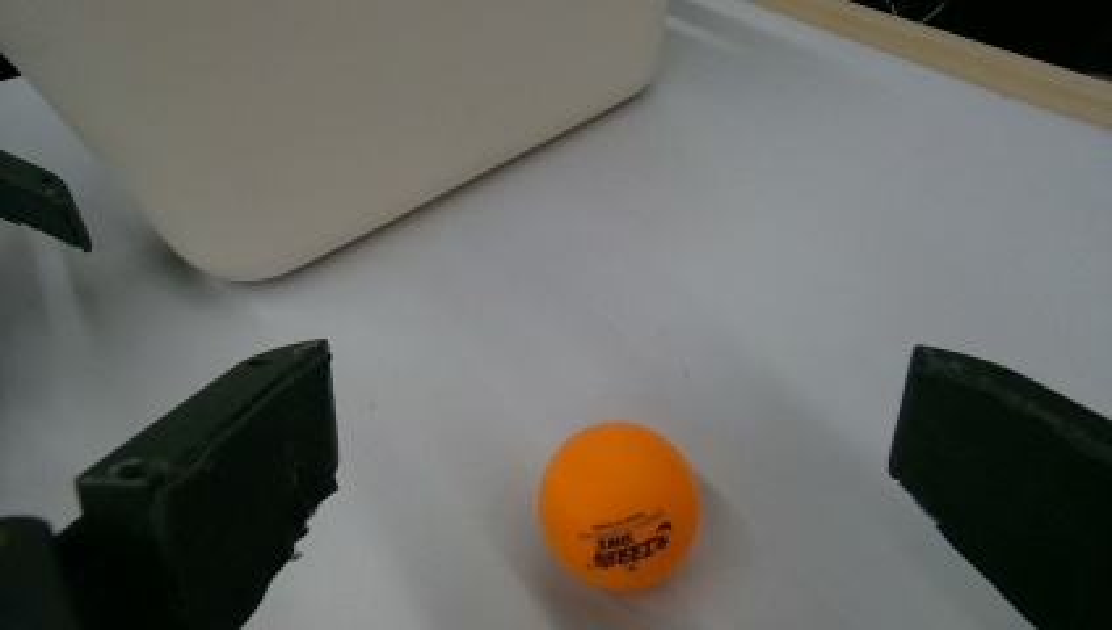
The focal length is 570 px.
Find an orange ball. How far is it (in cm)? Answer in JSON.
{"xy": [620, 486], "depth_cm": 12.9}
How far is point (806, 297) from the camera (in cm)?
20.8
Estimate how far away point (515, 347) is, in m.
0.203
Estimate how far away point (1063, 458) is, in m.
0.066
